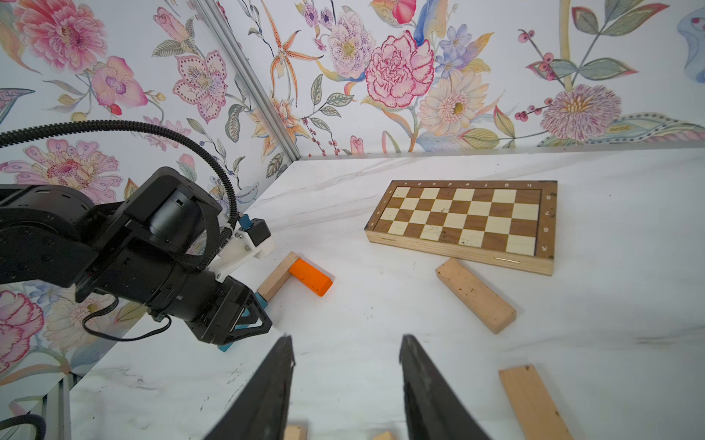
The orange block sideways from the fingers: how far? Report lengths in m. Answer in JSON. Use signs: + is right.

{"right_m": -0.060}

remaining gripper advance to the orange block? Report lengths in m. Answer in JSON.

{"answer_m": 0.260}

